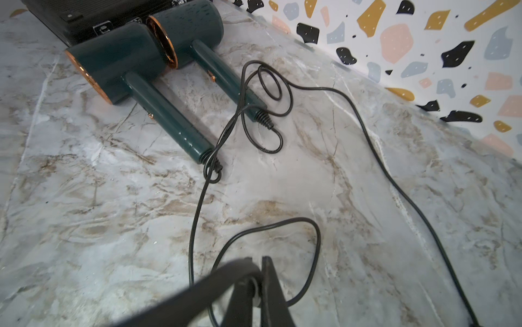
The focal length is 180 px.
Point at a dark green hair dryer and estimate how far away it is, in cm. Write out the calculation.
Position in the image: (120, 59)
Edge pixels: (102, 35), (200, 163)
Span in pixels = √((200 − 102)² + (163 − 35)²) = 161 px
Real span ≈ 21.8 cm
Depth = focal length × real span ÷ span in pixels = 180 × 21.8 ÷ 161 = 24.4 cm
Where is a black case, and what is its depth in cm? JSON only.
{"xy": [77, 19], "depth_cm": 27.7}
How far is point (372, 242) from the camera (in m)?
0.245
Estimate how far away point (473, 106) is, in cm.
33.7
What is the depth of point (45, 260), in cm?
20.3
